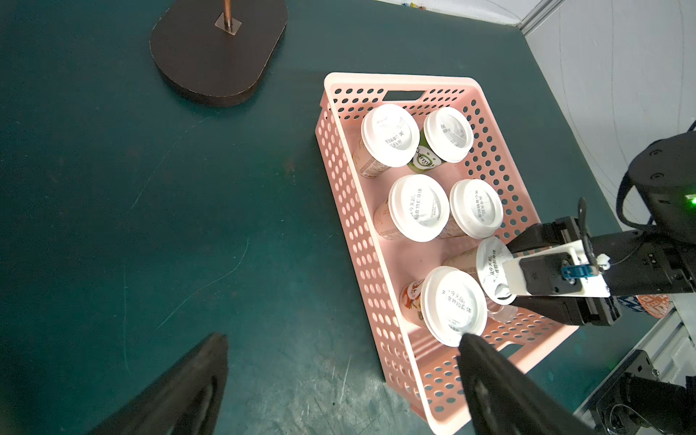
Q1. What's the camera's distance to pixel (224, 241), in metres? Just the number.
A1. 0.26

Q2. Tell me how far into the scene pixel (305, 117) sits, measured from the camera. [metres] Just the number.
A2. 0.33

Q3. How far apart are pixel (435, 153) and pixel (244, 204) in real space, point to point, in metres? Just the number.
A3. 0.24

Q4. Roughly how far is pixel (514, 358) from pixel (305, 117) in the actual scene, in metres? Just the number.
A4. 0.36

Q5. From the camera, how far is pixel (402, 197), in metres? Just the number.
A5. 0.26

